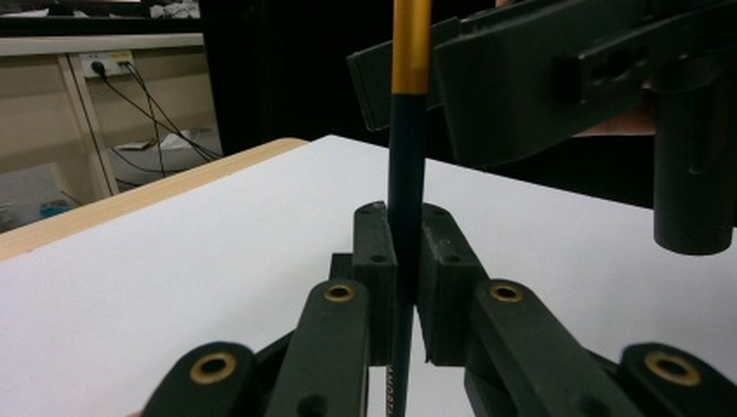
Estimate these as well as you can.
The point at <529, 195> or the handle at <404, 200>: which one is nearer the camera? The closer one is the handle at <404, 200>.
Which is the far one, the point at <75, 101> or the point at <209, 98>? The point at <209, 98>, by depth.
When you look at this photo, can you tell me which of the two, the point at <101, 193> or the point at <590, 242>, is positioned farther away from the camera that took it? I'd go with the point at <101, 193>.
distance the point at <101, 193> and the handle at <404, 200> They're about 1.81 m apart.
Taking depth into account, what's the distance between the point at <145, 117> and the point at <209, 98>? Just about 0.29 m.
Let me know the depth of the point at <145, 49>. Looks like 1.42 m.
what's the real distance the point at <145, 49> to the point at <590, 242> I get 1.63 m.
